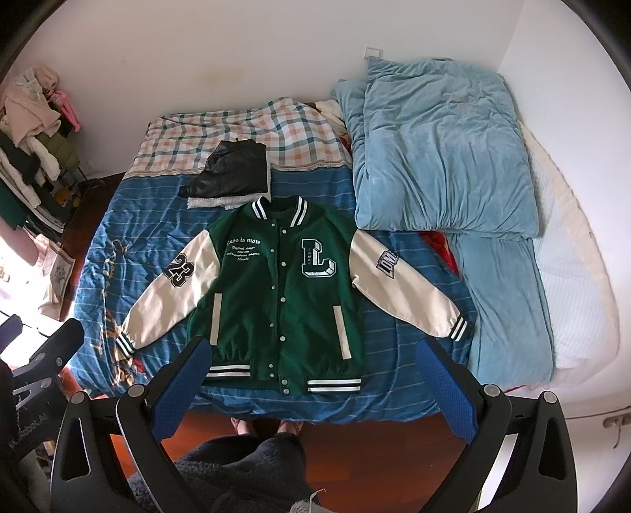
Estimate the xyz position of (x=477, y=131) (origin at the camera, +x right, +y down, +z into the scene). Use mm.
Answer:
(670, -557, 705)

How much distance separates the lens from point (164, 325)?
0.624 m

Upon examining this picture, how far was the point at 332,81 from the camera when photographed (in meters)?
0.997

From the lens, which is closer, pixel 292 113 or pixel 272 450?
pixel 272 450

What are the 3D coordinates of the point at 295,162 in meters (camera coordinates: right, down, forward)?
(-0.078, -0.438, 0.941)

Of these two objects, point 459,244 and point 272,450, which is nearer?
point 272,450

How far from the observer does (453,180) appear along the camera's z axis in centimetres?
70.6

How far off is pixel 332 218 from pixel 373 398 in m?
0.593

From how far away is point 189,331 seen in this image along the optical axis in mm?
614

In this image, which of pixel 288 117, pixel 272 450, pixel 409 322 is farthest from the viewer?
pixel 288 117

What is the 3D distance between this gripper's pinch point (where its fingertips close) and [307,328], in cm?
54.5

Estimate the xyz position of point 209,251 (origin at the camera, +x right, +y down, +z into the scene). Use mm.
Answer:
(-340, -54, 735)

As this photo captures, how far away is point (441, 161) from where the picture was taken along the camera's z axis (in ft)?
2.366

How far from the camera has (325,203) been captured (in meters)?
0.862

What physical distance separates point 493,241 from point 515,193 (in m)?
0.220

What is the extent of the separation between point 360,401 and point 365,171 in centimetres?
76.9

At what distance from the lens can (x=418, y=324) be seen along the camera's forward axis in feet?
2.269

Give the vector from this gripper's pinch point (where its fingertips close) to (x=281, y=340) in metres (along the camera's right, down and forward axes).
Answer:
(-0.090, 0.163, 0.514)

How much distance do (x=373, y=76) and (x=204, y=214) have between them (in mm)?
1016

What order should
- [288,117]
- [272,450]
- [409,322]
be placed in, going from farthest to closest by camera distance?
[288,117], [409,322], [272,450]

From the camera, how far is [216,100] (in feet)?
3.422

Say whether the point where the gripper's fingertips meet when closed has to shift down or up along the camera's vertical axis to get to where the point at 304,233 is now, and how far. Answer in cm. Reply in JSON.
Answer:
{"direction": "up", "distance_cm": 15.1}

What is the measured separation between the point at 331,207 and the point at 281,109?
0.666m

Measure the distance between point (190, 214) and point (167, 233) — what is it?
11.6cm

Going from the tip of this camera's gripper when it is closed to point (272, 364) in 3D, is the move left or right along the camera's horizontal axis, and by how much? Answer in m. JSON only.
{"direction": "left", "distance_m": 0.112}

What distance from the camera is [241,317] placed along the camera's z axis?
0.658 m
